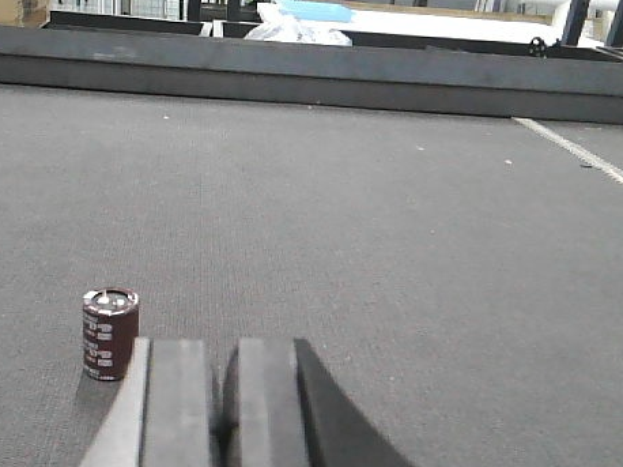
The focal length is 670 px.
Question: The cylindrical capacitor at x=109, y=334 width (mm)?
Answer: around 31 millimetres

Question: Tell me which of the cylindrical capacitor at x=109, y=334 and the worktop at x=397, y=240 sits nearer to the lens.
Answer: the cylindrical capacitor

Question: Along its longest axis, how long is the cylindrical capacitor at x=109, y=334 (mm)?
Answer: around 52 millimetres

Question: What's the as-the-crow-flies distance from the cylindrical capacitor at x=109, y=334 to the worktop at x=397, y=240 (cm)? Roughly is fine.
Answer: around 29 centimetres

